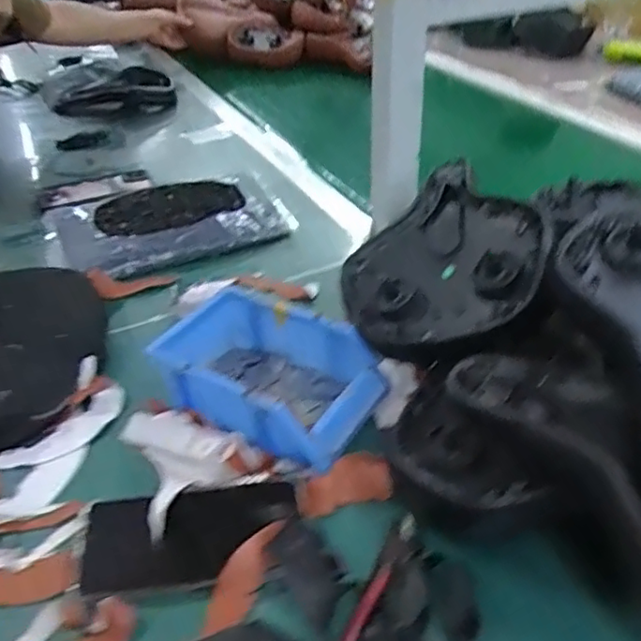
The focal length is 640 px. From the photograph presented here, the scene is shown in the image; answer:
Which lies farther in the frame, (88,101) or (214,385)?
(88,101)

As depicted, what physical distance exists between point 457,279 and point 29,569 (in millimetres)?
406

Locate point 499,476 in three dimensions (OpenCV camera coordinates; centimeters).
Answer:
(12.2, 10.7, 43.5)

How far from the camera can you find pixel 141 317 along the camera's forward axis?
28.27 inches

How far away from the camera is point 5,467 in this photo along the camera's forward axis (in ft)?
1.787

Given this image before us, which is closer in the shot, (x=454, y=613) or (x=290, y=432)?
(x=454, y=613)

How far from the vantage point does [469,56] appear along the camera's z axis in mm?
1793

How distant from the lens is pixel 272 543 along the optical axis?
44.4 centimetres

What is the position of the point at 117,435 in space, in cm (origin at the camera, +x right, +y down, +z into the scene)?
(-17.8, 10.1, 55.8)

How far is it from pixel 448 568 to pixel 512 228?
280 millimetres

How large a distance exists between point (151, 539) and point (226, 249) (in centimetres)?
44.9

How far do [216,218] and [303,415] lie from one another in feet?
1.236

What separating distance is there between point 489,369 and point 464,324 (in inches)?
3.65

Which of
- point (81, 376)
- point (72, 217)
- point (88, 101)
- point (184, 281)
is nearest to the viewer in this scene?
point (81, 376)

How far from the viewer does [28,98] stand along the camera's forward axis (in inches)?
56.26

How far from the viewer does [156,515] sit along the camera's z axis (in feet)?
1.550

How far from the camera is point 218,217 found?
32.99 inches

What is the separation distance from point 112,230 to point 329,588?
563 mm

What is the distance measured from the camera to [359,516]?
49.4 cm

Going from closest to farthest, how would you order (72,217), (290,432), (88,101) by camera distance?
(290,432) → (72,217) → (88,101)

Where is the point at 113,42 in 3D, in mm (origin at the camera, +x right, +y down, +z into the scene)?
(-475, -639, 1465)

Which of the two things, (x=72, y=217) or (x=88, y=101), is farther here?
(x=88, y=101)

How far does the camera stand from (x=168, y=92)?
1408 millimetres
